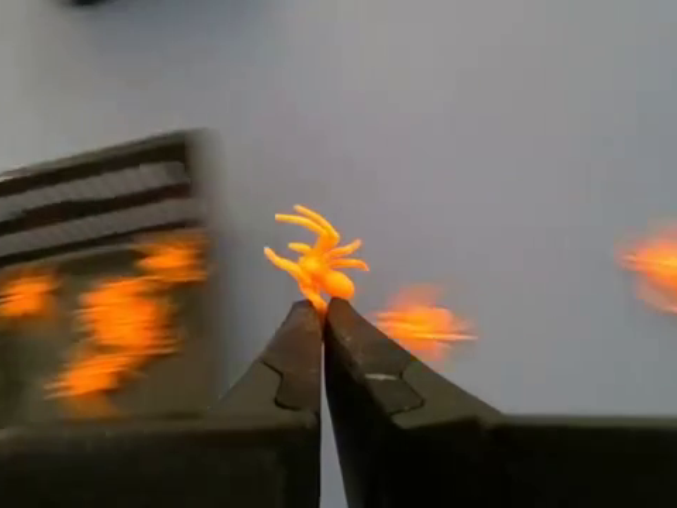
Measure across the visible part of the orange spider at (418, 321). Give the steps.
Actual span: about 2.8 cm
Opposite edges: (394, 297), (446, 349)
Apparent span = sqrt((446 - 394)^2 + (349 - 297)^2) = 74 px
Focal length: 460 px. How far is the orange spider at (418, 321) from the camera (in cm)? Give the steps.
Distance = focal length * actual span / apparent span = 460 * 2.8 / 74 = 17.4 cm
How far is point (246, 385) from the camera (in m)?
0.067
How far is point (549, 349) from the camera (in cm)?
17.0
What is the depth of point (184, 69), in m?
0.261
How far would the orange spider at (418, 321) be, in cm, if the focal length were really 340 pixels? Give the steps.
Distance = focal length * actual span / apparent span = 340 * 2.8 / 74 = 12.9 cm
